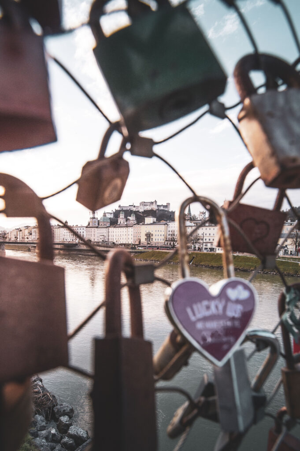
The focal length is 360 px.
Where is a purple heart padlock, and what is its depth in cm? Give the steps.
Pixel: (212, 314)
Opposite edges: (167, 290), (245, 332)
Apparent size = sqrt((245 - 167)**2 + (332 - 290)**2) = 89 px
True size ~ 4.4 cm
Depth = focal length * true size / apparent size = 360 * 4.4 / 89 = 17.8 cm
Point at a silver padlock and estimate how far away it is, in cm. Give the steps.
Pixel: (235, 394)
Opposite edges: (233, 353), (236, 431)
Apparent size = sqrt((236 - 233)**2 + (431 - 353)**2) = 78 px
True size ~ 4.0 cm
Depth = focal length * true size / apparent size = 360 * 4.0 / 78 = 18.5 cm
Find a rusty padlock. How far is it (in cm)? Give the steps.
Pixel: (253, 223)
Opposite edges: (242, 170), (264, 256)
Apparent size = sqrt((264 - 242)**2 + (256 - 170)**2) = 89 px
True size ~ 6.3 cm
Depth = focal length * true size / apparent size = 360 * 6.3 / 89 = 25.5 cm
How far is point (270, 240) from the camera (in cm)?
25.3
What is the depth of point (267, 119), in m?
0.19
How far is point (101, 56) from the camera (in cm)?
18.3
